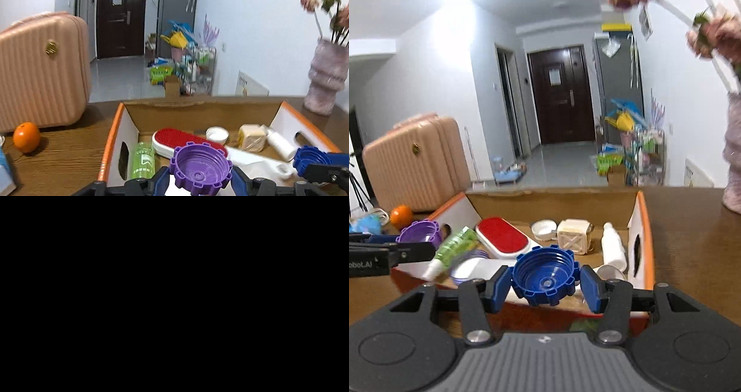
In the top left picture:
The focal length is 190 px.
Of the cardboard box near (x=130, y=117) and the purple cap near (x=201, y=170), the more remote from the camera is the cardboard box.
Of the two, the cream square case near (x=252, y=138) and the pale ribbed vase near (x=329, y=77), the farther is the pale ribbed vase.
